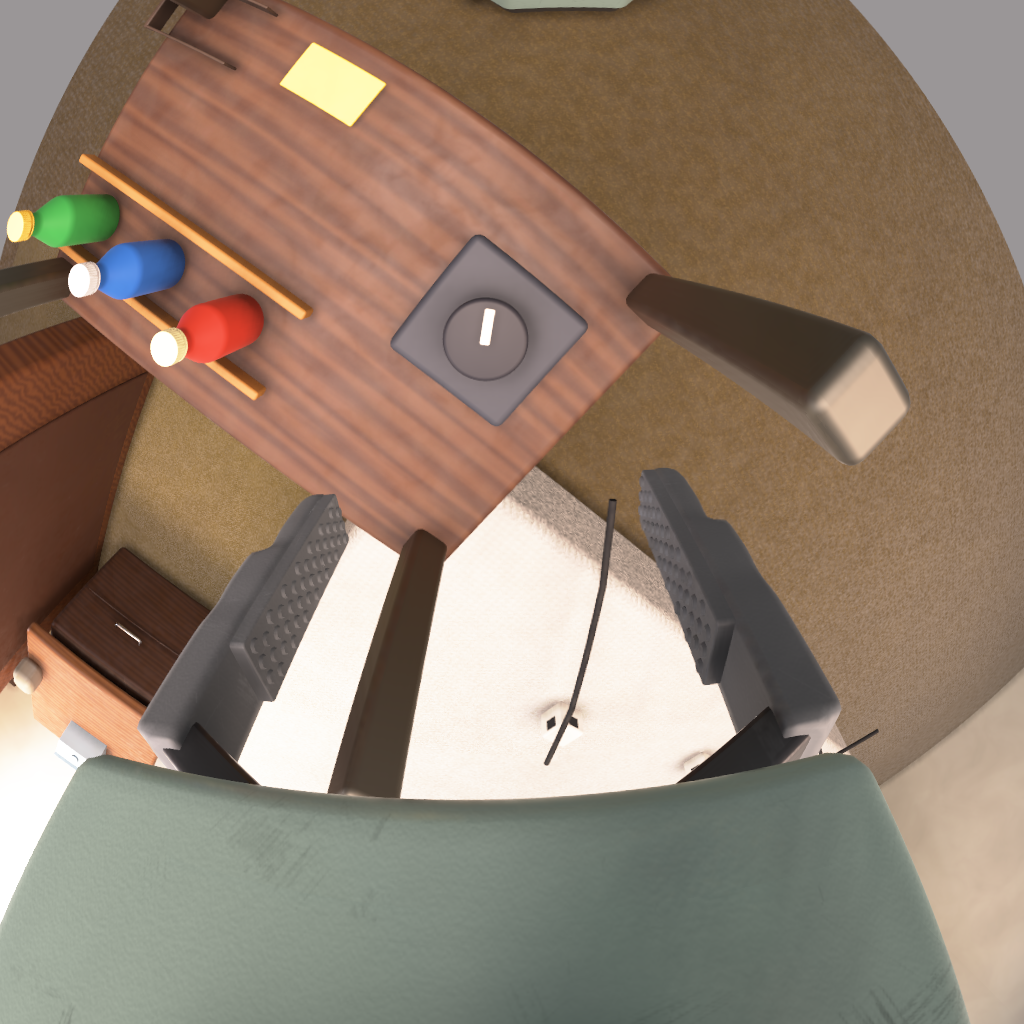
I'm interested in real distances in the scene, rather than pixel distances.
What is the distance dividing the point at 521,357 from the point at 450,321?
0.212 ft

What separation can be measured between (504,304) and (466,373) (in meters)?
0.07

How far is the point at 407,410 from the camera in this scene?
18.35 inches

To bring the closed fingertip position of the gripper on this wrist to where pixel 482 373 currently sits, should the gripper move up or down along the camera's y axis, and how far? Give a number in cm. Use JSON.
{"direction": "up", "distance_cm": 11.2}

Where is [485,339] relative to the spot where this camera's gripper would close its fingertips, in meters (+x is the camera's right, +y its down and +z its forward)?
(-0.015, -0.136, 0.255)

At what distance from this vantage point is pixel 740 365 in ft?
0.65

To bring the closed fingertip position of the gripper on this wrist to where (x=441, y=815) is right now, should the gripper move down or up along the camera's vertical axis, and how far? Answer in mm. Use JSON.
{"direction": "down", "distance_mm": 27}

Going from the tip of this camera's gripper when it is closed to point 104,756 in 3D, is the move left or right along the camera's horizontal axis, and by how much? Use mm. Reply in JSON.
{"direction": "left", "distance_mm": 41}

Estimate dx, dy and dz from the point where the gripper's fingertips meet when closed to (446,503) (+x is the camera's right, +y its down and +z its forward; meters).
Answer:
(-0.060, -0.007, 0.380)

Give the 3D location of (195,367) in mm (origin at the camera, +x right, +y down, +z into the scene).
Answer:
(-324, -148, 439)

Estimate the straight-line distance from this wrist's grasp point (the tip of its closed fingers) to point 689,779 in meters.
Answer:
0.09

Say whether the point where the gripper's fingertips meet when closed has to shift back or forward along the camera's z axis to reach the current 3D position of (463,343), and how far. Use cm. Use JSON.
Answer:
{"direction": "forward", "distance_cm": 26.0}

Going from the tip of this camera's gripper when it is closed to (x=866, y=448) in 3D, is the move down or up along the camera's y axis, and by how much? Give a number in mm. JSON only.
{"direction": "up", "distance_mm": 21}

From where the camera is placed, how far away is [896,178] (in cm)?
91.0

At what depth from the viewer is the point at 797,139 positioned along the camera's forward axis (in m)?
0.90

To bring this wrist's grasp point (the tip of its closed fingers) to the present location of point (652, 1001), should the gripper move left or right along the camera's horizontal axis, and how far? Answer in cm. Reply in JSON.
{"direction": "right", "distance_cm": 1.6}

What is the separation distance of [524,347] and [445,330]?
6.5 centimetres

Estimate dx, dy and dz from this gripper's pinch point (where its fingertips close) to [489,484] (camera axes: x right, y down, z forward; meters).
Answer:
(-0.016, -0.026, 0.369)

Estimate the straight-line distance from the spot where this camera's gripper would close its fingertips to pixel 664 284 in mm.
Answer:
295

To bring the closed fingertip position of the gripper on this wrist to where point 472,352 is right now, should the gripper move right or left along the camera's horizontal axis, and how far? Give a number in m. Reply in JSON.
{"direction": "left", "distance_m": 0.026}
